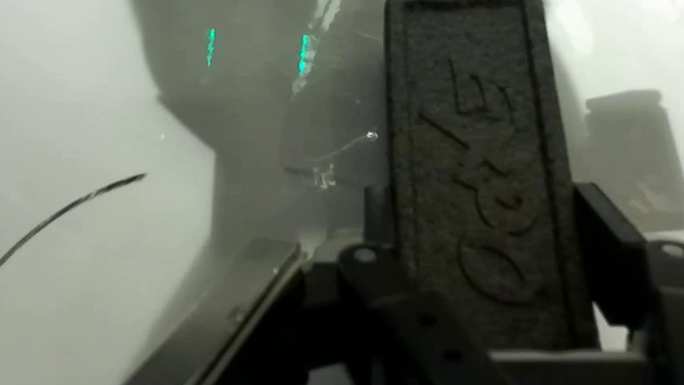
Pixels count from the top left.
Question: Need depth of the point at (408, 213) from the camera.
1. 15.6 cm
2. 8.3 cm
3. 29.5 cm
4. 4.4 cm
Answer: 1. 15.6 cm

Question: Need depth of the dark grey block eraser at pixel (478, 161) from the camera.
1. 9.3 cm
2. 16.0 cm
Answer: 2. 16.0 cm

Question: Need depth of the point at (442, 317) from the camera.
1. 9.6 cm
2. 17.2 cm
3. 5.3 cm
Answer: 1. 9.6 cm

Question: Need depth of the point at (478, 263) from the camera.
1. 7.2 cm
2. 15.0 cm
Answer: 2. 15.0 cm

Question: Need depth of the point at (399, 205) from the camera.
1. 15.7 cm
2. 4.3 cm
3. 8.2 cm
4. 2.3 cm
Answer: 1. 15.7 cm

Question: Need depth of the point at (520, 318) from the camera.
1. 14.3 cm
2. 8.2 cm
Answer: 1. 14.3 cm

